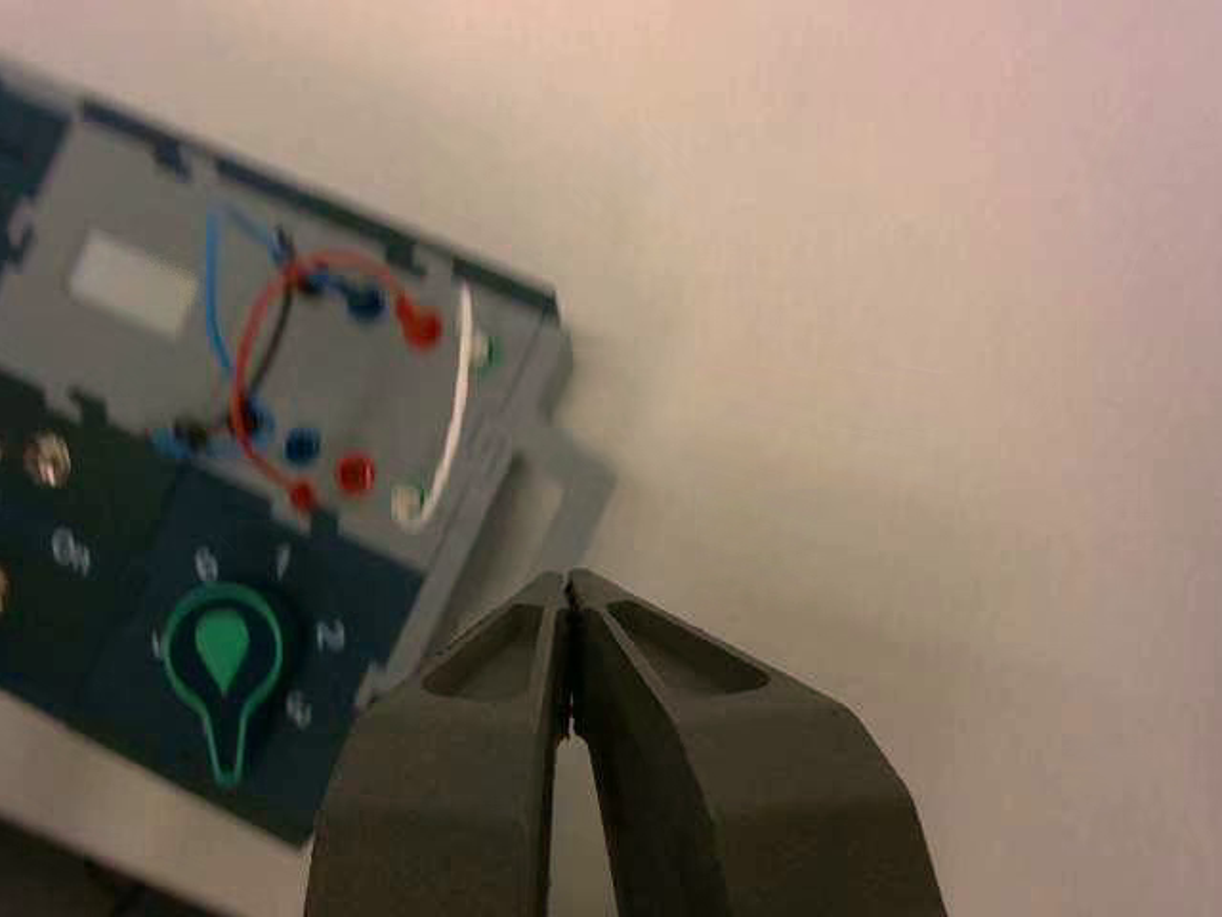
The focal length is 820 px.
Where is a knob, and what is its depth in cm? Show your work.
Location: (220, 639)
Edge pixels: (163, 659), (264, 698)
Span in the image = sqrt((264 - 163)**2 + (698 - 659)**2) = 108 px
Real span ~ 3.7 cm
Distance = focal length * real span / span in the image = 820 * 3.7 / 108 = 28.1 cm
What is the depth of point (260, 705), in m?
0.268
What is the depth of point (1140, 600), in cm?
33.6
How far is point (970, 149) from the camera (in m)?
0.353
